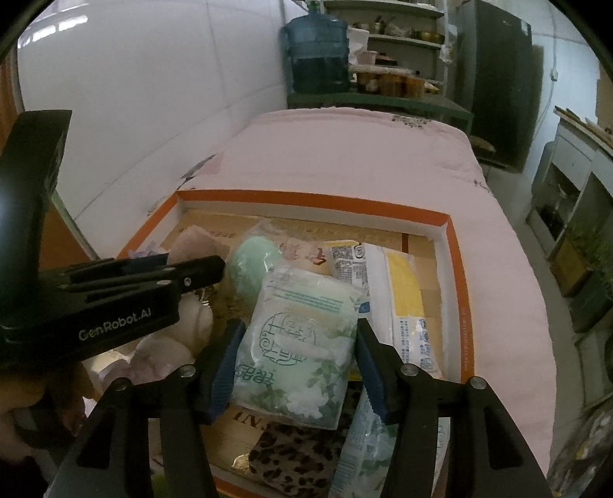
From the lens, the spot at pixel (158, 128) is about 31.8 cm away.
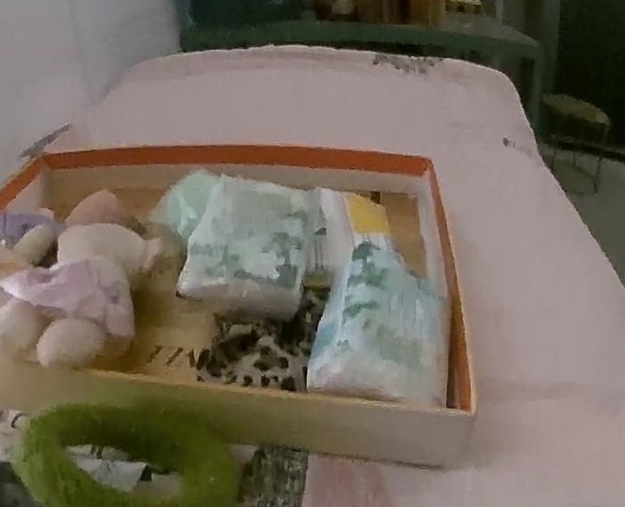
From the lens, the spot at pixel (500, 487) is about 19.6 cm away.
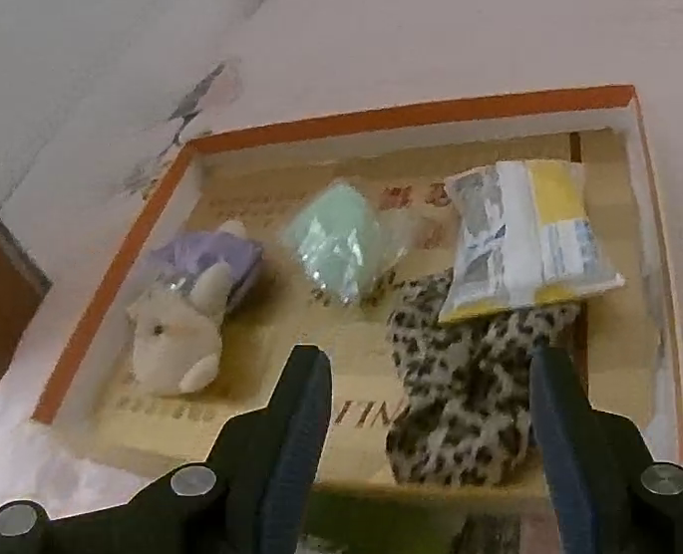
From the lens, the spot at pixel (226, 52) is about 60.5 cm away.
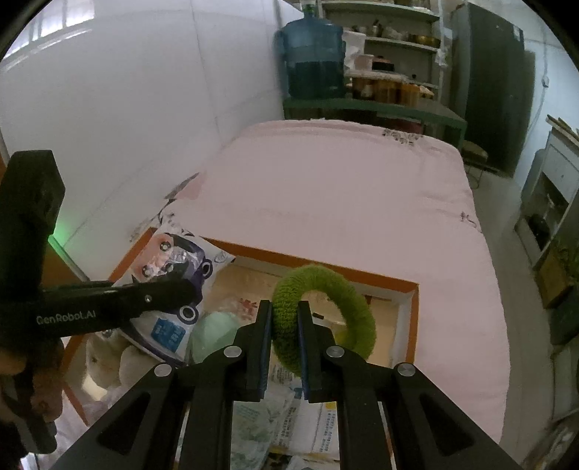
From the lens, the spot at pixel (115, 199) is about 28.8 cm away.
